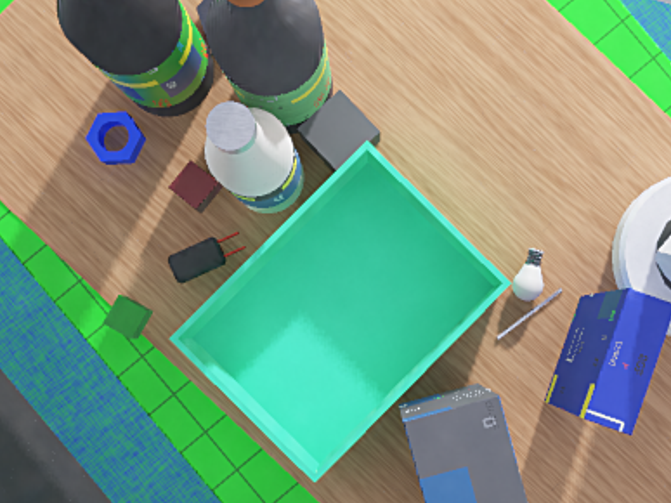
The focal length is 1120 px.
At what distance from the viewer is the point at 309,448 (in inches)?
35.82

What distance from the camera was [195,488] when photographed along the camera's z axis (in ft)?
5.28

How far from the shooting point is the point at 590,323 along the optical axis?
82.5 centimetres

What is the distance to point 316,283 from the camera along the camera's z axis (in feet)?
3.02

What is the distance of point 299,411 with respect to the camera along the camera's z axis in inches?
35.91

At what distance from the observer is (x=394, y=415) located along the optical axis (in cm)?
91.2

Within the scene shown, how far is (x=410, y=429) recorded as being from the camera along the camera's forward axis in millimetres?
745

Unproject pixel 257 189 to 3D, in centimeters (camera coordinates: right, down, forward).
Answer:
(-5.4, -4.2, 78.7)

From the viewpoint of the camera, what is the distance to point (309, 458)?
888 mm

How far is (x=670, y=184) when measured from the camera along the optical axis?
88.1 cm
